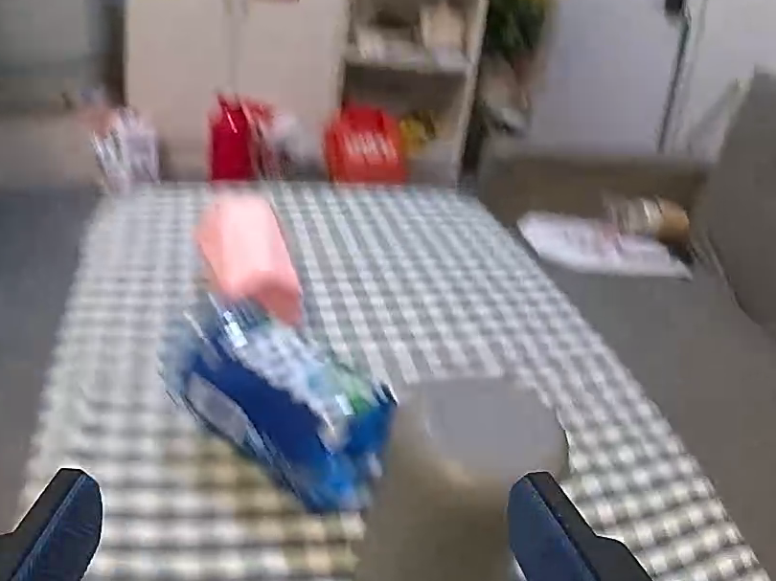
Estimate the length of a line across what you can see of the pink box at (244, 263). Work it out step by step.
Physical size ≈ 6.2 cm
Endpoints: (204, 278), (288, 248)
Size in pixels = sqrt((288 - 204)^2 + (278 - 248)^2) = 89 px
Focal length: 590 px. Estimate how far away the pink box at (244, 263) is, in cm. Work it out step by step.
Distance = focal length * physical size / size in pixels = 590 * 6.2 / 89 = 41.1 cm
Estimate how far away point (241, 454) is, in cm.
31.1
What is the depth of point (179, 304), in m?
0.423
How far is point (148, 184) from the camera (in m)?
1.862
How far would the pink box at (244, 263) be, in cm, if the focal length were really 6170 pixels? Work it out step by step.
Distance = focal length * physical size / size in pixels = 6170 * 6.2 / 89 = 429.8 cm
